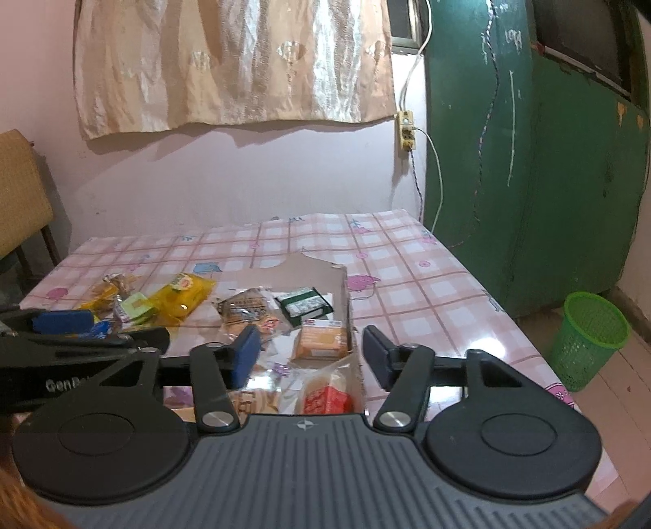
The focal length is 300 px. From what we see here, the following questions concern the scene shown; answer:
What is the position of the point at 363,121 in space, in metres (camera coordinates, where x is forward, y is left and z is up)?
(1.027, -0.189, 0.508)

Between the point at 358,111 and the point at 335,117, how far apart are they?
0.094 m

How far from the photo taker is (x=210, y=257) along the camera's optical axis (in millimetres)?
553

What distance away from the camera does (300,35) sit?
2.793 ft

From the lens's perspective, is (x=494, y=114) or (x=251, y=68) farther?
(x=251, y=68)

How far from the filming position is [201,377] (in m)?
0.072

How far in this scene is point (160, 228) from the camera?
1137 mm

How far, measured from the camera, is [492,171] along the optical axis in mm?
684

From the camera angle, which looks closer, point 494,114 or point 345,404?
point 345,404

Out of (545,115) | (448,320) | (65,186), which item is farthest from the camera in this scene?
(65,186)

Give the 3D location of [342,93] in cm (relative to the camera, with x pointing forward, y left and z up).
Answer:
(97.4, -11.1, 59.5)

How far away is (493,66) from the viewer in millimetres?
555

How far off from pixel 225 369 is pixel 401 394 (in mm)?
54

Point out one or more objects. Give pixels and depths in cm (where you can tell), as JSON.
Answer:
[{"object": "orange block", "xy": [324, 342], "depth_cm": 31.5}, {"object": "dark green packet", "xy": [305, 305], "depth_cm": 37.1}, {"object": "small green packet", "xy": [136, 307], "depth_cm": 38.1}, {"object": "clear-wrapped biscuit pack", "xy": [244, 311]}, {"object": "pink checked desk", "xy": [427, 293], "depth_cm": 40.8}, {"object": "red packet", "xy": [326, 401], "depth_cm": 22.3}]

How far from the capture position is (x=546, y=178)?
0.546 metres

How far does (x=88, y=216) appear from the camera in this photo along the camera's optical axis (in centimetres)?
105.2

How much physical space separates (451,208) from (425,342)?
2.548ft

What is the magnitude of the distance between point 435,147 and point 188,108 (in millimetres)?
912
